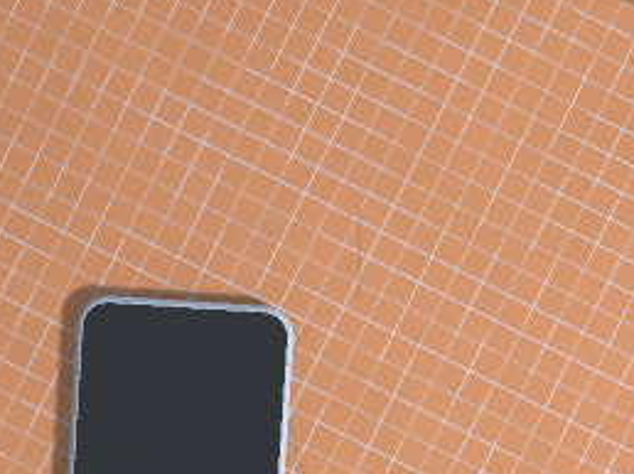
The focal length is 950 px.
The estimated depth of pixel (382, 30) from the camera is 31 centimeters.
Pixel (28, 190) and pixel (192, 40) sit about 7 centimeters from each other.
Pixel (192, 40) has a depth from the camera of 31 centimeters.
